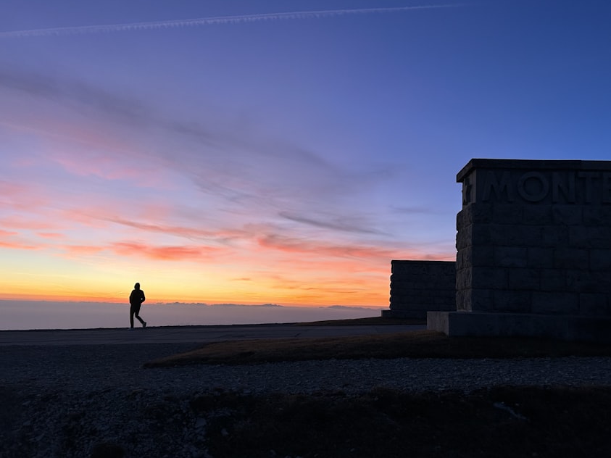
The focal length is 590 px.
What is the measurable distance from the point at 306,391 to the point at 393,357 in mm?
3842

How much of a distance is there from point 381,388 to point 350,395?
0.55 metres

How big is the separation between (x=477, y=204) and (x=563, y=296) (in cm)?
314

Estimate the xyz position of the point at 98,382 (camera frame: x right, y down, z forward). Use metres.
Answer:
(-3.94, 2.92, 11.19)

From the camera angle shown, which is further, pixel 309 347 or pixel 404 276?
pixel 404 276

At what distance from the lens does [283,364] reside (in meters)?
12.6

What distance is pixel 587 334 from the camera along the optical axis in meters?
14.4

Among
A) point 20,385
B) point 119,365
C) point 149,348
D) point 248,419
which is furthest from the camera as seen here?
point 149,348

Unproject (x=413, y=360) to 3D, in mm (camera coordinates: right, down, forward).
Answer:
(2329, 2839, 12685)

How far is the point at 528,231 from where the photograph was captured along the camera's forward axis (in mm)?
15099

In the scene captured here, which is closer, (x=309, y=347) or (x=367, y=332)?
(x=309, y=347)

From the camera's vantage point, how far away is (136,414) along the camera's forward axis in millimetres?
9366

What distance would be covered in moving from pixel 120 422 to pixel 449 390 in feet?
17.3

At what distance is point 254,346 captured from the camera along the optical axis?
15.4 meters

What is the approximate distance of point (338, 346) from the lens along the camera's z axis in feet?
47.1

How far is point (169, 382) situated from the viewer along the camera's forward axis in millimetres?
10847

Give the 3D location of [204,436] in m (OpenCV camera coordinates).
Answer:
(-1.50, 3.10, 8.75)

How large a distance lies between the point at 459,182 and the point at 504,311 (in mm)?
4129

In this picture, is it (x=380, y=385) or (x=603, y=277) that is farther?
(x=603, y=277)

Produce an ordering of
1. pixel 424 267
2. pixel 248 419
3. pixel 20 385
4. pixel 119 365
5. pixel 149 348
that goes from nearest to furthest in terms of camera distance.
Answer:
pixel 248 419 → pixel 20 385 → pixel 119 365 → pixel 149 348 → pixel 424 267

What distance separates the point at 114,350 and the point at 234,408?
341 inches

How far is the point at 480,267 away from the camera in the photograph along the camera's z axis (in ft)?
49.5

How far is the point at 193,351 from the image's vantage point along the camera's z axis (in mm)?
15385
